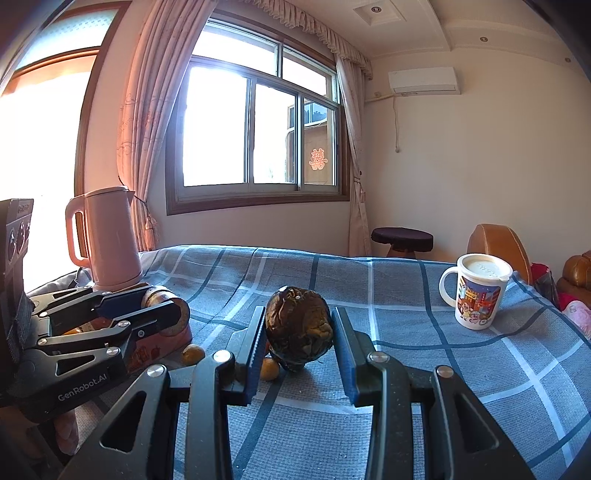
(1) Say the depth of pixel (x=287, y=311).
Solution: 4.0 inches.
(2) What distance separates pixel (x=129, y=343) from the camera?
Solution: 3.8 inches.
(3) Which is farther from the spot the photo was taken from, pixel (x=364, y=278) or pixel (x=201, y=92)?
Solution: Pixel (x=201, y=92).
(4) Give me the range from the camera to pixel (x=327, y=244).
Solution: 87.4 inches.
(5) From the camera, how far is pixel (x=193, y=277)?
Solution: 17.1 inches.
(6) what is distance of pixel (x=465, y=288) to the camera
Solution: 10.4 inches.
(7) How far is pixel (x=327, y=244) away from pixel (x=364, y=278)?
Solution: 72.5 inches.
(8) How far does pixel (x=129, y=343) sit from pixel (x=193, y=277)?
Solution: 14.2 inches.
